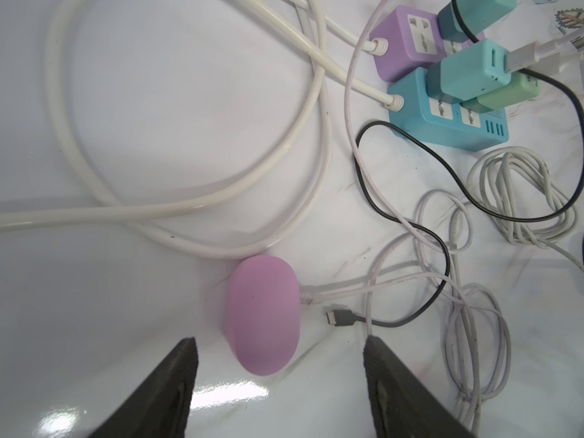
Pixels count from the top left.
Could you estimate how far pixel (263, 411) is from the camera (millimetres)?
Maybe 153 mm.
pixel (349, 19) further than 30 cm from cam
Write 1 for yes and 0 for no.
0
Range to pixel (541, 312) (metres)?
Roughly 0.346 m.
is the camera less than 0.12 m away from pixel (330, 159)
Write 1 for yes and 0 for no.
0
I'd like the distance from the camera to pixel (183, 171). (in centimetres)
About 14.4 cm from the camera.
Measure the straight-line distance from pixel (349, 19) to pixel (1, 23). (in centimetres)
Around 24.1 cm, point to point.
